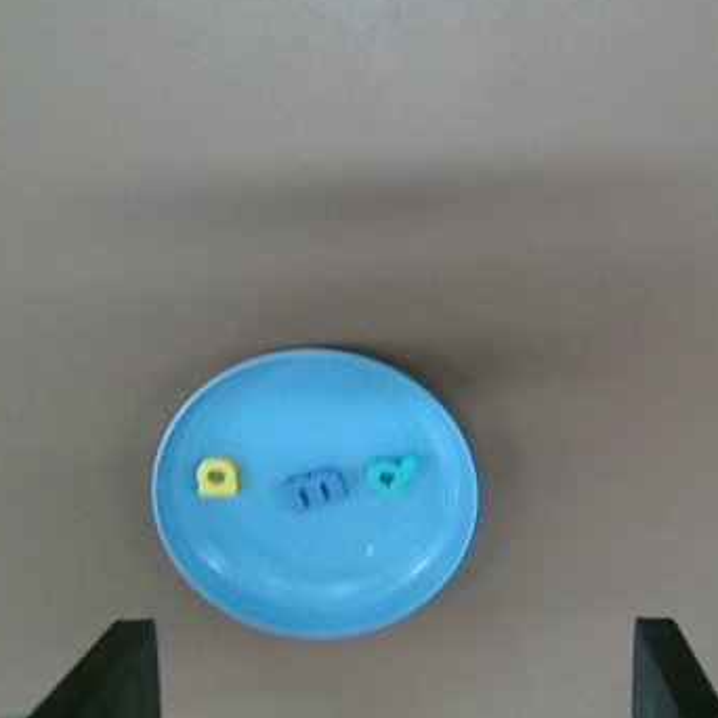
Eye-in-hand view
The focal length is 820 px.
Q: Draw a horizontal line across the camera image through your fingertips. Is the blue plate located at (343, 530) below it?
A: no
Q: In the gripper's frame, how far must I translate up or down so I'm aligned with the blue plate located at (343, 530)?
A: down by 98 millimeters
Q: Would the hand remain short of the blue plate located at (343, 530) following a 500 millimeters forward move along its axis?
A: no
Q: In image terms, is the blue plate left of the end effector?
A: yes
